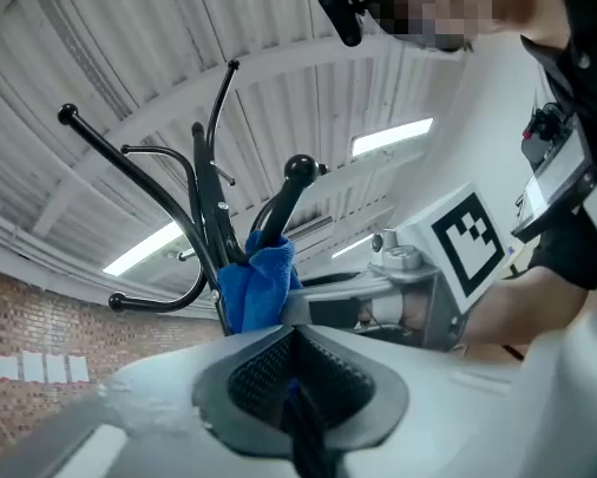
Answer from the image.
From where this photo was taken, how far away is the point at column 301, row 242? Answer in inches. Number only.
141

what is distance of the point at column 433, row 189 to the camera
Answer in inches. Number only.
118

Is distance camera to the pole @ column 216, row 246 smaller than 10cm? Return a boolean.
False

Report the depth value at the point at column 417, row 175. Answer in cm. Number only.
323

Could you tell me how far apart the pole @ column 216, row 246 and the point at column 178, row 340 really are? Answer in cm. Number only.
414

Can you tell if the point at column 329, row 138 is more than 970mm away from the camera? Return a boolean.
True

